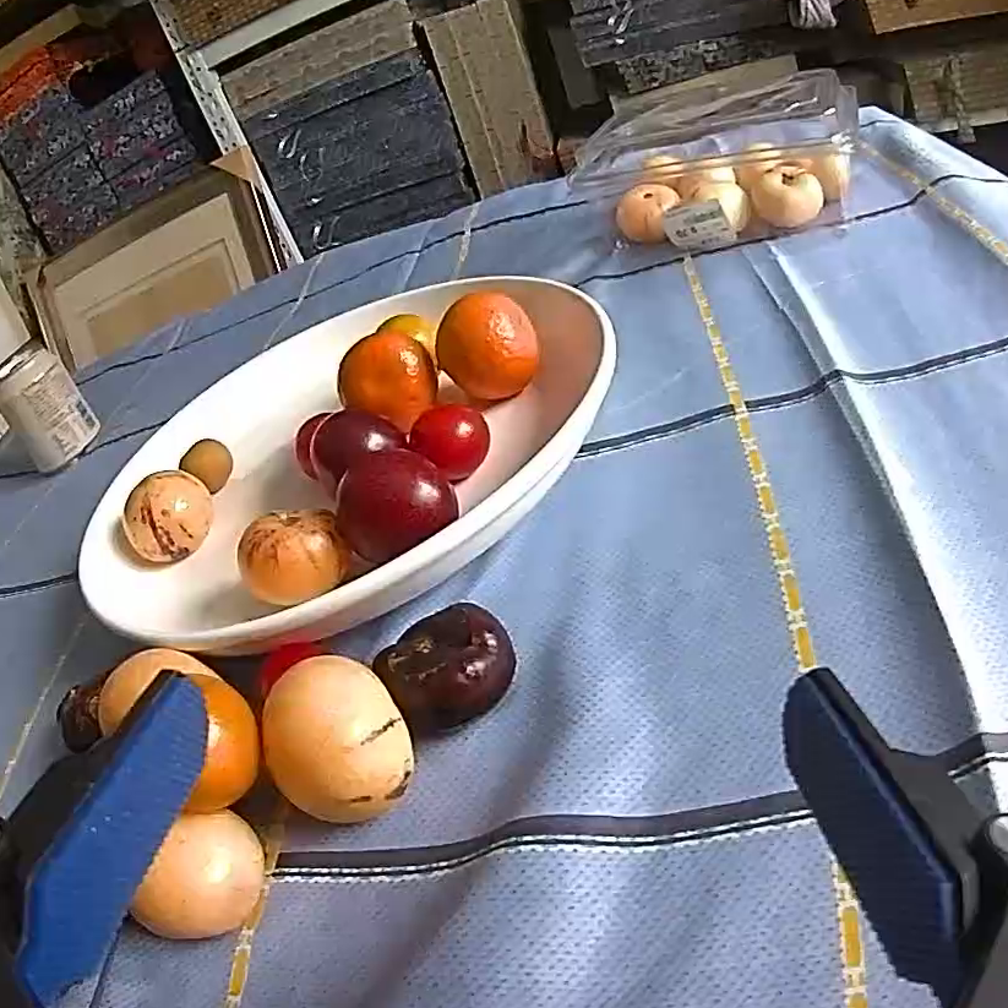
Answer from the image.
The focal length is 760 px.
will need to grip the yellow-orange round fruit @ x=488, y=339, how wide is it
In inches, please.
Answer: 1.9
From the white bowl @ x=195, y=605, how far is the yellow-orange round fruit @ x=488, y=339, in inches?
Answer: 6.5
